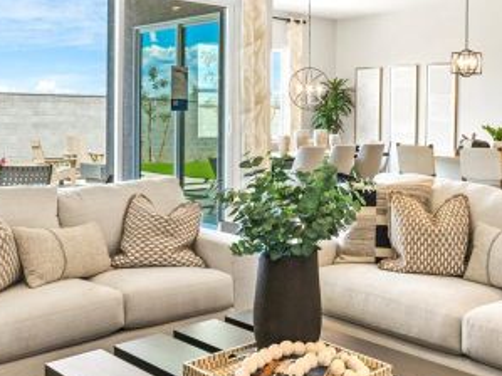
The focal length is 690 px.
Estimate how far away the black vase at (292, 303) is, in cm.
229.5
